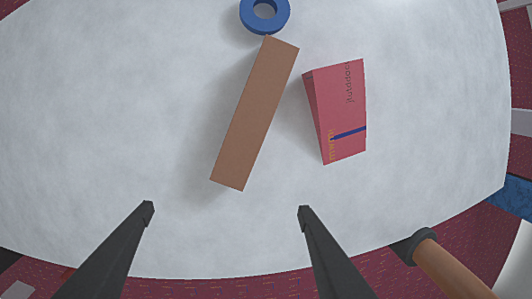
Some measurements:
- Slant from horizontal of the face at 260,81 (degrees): 0
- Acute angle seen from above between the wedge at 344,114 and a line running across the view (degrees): 75
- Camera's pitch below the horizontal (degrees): 76
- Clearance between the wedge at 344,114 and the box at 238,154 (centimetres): 2.3
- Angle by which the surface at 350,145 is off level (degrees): 19
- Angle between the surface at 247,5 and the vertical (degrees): 90
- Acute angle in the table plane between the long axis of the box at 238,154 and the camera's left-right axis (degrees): 68
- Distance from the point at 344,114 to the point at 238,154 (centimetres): 14.7
